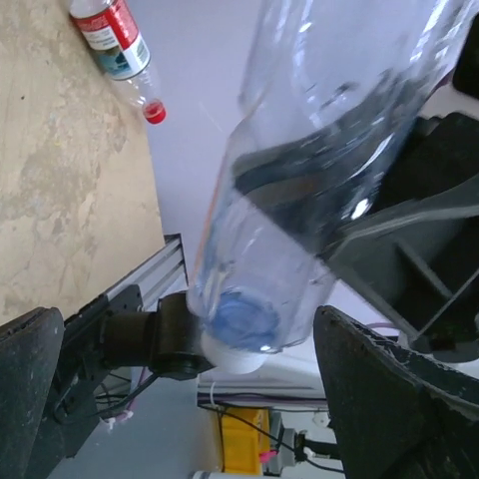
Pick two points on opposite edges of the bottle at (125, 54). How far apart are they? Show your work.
True span ~ 6.2 cm
Endpoints: (101, 68), (145, 43)
Apparent span = sqrt((145 - 101)**2 + (68 - 43)**2) = 51 px
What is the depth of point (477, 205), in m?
0.163
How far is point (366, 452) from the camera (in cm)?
10.1
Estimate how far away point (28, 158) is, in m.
0.411
